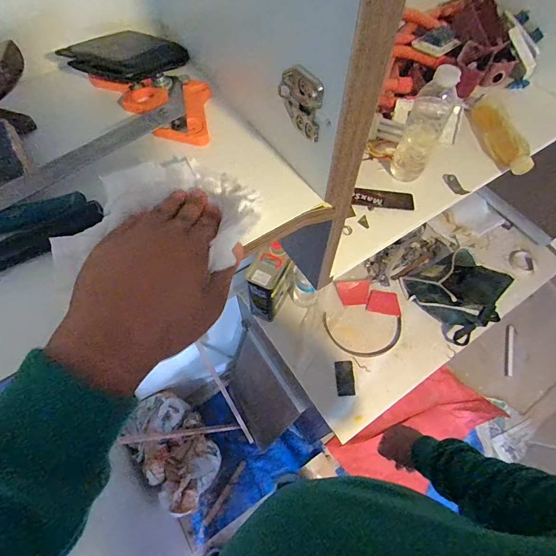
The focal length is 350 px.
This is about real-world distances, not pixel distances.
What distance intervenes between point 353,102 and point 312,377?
0.896 metres

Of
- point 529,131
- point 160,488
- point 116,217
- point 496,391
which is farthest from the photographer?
point 496,391

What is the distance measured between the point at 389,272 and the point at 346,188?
0.886 m

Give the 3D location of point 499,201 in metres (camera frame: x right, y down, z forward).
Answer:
(0.797, -0.276, 1.249)

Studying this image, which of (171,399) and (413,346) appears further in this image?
(171,399)

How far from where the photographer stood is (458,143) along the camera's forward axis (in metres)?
0.637

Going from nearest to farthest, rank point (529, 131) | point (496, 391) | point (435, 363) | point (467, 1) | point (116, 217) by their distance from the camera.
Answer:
point (116, 217) → point (467, 1) → point (529, 131) → point (435, 363) → point (496, 391)

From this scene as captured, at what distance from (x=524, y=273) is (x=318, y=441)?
112.9cm

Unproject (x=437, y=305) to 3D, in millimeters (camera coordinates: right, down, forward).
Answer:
(485, 84, 1065)

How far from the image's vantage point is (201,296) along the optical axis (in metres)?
0.241

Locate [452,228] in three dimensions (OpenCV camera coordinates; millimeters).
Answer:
(626, -177, 1248)

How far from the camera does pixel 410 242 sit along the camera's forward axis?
4.065ft

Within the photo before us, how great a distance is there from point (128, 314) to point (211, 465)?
5.248 feet

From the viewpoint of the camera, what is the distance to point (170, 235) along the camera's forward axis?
0.252 metres

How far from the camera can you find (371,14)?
0.199 m

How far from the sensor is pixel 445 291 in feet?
3.358

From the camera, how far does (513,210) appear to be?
4.042ft

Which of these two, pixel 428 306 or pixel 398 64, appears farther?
pixel 428 306

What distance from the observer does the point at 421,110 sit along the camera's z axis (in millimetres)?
525

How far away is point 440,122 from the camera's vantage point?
52.3cm

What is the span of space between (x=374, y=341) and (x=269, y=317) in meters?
0.337

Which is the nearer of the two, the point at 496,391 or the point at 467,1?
the point at 467,1

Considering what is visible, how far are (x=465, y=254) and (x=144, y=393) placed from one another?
52.75 inches
